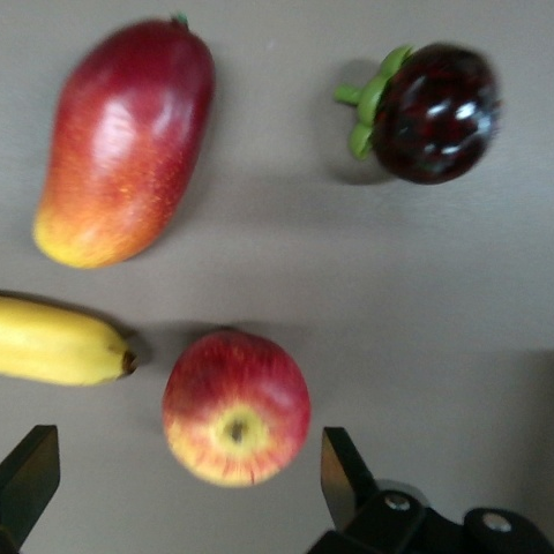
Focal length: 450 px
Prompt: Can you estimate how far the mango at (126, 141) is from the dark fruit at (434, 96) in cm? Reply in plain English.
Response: About 13 cm apart.

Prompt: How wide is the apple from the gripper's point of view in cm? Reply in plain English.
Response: Around 7 cm across.

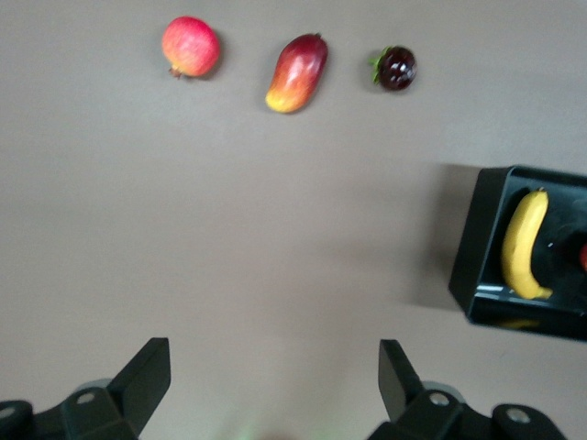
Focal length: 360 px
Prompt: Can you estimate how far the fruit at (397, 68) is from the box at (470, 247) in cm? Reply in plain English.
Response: About 30 cm apart.

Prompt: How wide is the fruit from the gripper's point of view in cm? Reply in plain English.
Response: Around 6 cm across.

